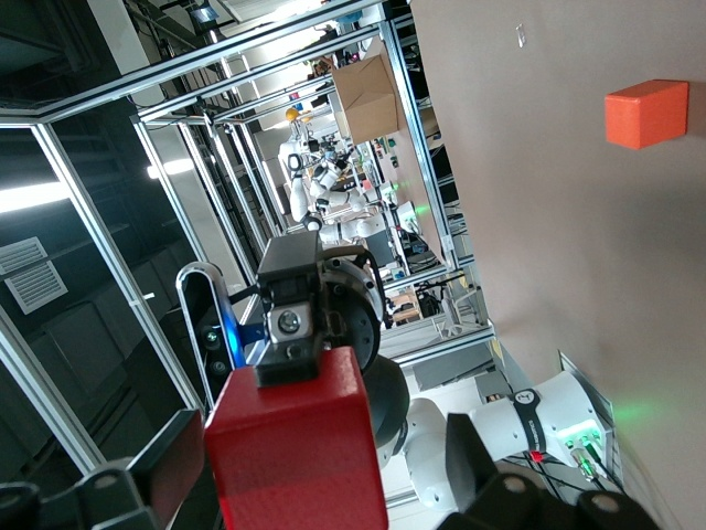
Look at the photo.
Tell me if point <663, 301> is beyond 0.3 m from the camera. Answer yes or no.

yes

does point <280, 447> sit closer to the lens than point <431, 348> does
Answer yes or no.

yes

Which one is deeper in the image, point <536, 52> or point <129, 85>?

point <129, 85>

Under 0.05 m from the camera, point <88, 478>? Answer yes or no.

no

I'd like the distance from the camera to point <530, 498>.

around 0.100 m

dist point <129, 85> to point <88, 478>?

around 1.518 m

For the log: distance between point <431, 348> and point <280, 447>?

around 1.493 m

